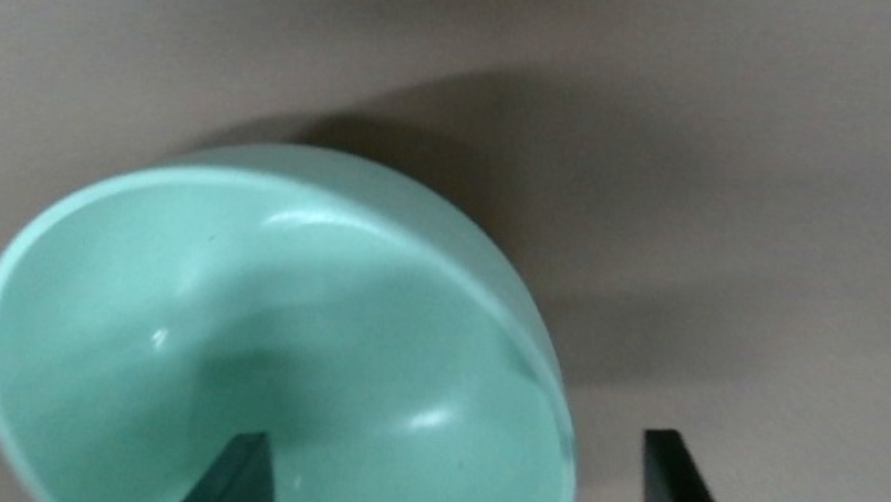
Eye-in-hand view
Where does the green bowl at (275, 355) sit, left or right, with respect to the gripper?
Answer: left
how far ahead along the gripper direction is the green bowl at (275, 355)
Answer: 0.047 meters
